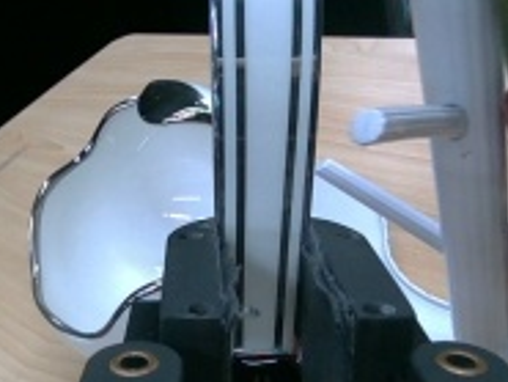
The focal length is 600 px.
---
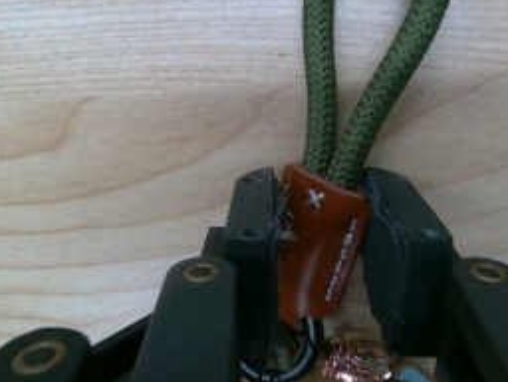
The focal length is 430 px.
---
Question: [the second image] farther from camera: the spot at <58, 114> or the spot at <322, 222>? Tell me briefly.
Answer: The spot at <58, 114> is further.

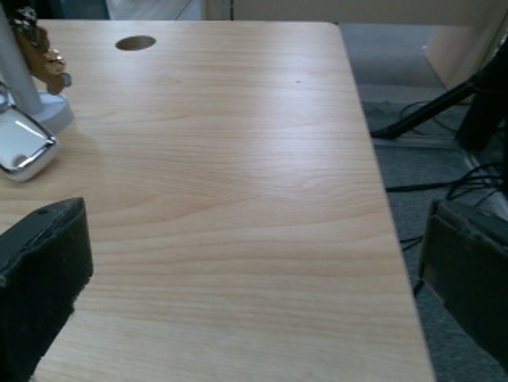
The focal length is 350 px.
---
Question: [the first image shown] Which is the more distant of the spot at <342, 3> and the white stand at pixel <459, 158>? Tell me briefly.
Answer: the spot at <342, 3>

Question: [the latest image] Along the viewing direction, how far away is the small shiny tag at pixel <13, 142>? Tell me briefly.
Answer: Looks like 22.8 centimeters.

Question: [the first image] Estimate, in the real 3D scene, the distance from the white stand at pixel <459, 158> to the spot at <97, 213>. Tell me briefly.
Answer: 20.5 centimeters or so.

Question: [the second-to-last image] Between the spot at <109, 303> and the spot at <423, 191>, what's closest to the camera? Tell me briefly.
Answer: The spot at <423, 191>.

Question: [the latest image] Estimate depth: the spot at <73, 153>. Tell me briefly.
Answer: Looks like 25.2 centimeters.

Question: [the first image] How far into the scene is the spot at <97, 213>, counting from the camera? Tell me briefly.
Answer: Looks like 31.4 centimeters.

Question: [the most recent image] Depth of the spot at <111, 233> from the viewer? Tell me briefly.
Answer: It's about 19.7 centimeters away.

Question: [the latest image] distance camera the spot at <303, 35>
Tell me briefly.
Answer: About 42.9 centimeters from the camera.

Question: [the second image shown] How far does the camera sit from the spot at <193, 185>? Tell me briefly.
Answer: Looks like 11.8 centimeters.

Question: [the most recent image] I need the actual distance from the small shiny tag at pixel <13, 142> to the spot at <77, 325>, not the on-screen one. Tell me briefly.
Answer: Close to 14.8 centimeters.

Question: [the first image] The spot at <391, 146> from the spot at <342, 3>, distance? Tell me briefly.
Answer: Best guess: 130.0 centimeters.

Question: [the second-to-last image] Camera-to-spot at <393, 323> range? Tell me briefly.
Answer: Maybe 7.4 centimeters.

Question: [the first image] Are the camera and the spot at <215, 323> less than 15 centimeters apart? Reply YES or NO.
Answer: YES.

